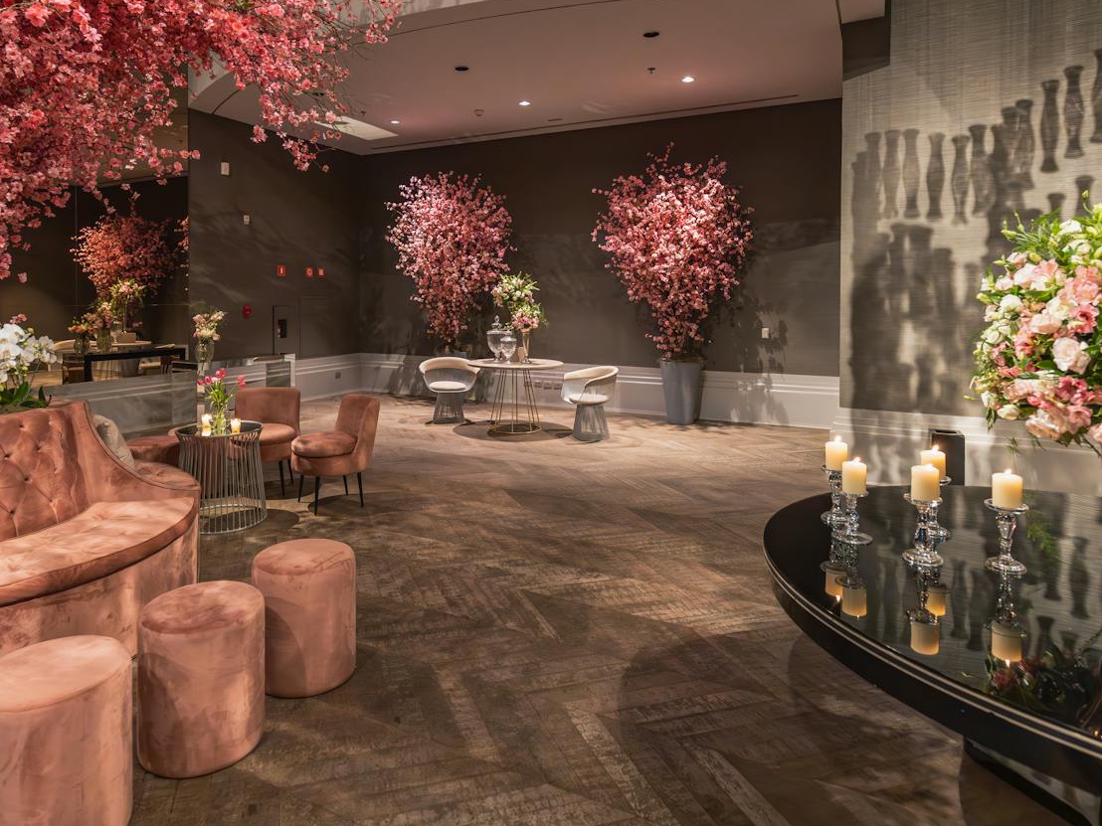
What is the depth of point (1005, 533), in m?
1.984
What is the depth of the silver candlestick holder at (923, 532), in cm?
207.0
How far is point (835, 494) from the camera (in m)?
2.371
